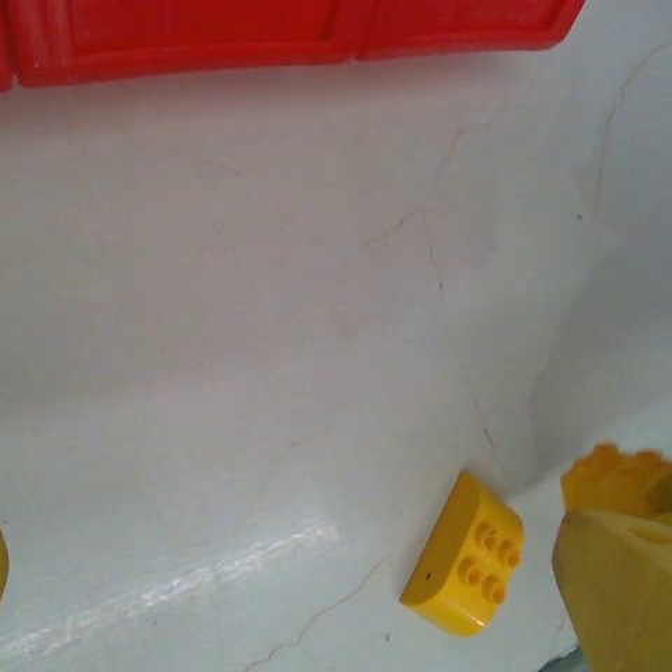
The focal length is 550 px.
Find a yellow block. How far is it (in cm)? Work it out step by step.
Pixel: (469, 559)
Edge pixels: (439, 626), (499, 499)
Span in the image = sqrt((499 - 439)**2 + (626 - 499)**2) = 140 px
True span ~ 5.8 cm
Depth = focal length * true span / span in the image = 550 * 5.8 / 140 = 22.8 cm
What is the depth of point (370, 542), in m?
0.23
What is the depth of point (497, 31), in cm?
23.1
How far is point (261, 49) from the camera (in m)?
0.18
